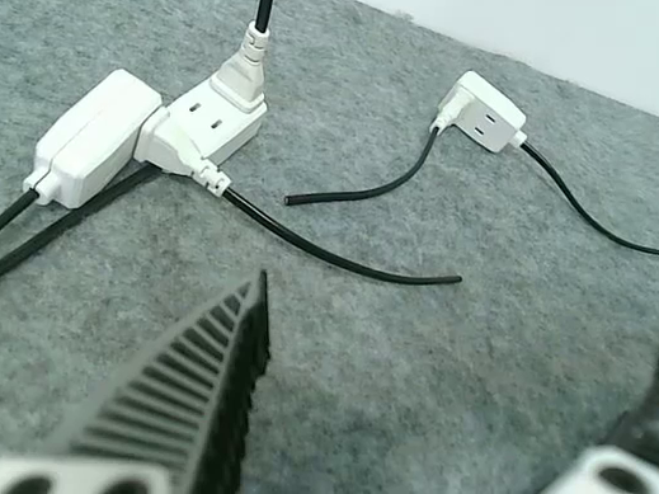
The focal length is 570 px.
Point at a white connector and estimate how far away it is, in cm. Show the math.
Position in the image: (474, 107)
Edge pixels: (446, 97), (522, 126)
Apparent size = √((522 − 446)² + (126 − 97)²) = 81 px
Actual size ≈ 5.1 cm
Depth = focal length × actual size / apparent size = 570 × 5.1 / 81 = 35.9 cm
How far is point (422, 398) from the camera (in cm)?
22.5
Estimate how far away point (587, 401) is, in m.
0.264
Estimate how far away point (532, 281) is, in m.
0.305
